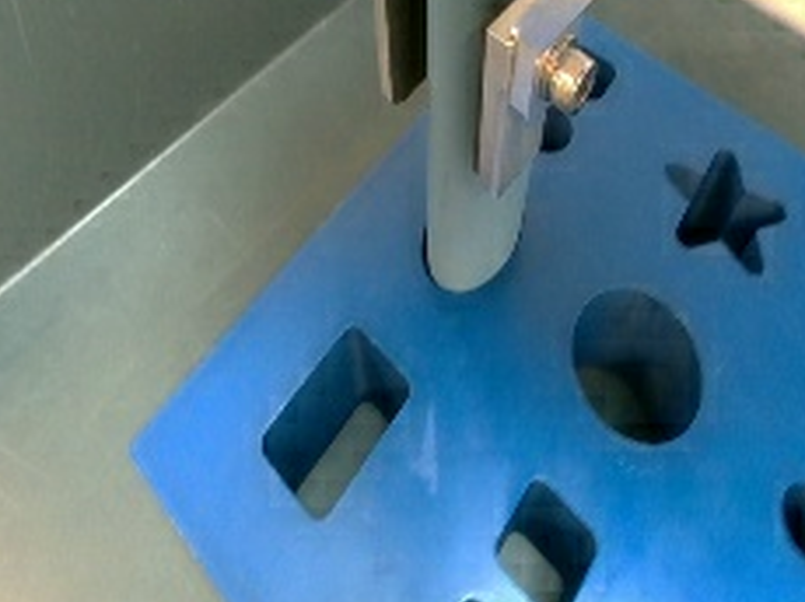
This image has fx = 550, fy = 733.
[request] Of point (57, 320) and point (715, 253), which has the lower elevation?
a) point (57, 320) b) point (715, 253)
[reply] a
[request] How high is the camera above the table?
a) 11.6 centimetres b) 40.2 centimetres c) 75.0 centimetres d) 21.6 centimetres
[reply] d
